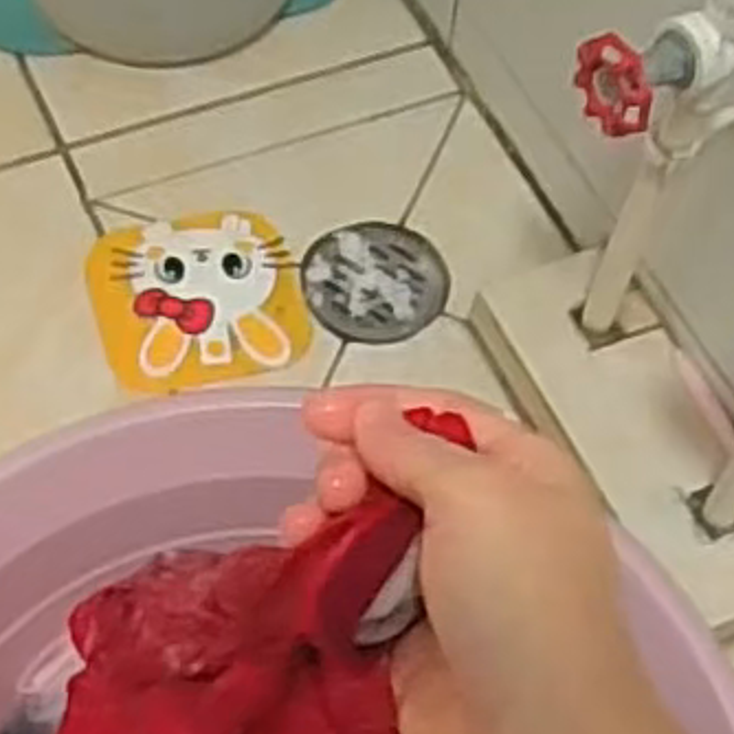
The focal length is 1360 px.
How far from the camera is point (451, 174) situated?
103.3 cm

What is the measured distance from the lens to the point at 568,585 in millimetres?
291

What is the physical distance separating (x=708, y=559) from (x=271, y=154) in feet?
1.465

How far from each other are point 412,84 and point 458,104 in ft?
0.133

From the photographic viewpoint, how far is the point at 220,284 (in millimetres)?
966

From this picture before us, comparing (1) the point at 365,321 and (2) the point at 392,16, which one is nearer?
(1) the point at 365,321

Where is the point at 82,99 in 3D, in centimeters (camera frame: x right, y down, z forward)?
(-21.9, -20.5, 104.8)

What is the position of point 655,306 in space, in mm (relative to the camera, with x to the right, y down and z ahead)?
(193, -40, 913)

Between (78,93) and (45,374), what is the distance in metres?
0.250

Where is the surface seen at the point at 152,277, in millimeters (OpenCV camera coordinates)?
(-151, -63, 960)

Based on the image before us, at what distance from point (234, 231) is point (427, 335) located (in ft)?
0.535

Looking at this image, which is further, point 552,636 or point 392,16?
point 392,16

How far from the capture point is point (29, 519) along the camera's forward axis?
2.171ft

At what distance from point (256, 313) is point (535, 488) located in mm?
663

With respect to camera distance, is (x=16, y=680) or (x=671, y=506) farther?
(x=671, y=506)

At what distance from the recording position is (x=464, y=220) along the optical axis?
39.86 inches

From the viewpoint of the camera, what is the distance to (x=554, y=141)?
38.90 inches

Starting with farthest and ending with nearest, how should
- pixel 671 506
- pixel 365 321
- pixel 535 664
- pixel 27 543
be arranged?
1. pixel 365 321
2. pixel 671 506
3. pixel 27 543
4. pixel 535 664

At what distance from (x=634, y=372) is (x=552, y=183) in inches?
7.07

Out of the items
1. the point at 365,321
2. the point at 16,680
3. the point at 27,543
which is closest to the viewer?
the point at 27,543

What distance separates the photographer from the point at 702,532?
32.91 inches

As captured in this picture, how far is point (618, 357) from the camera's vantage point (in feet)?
2.981

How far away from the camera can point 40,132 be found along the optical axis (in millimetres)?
1032
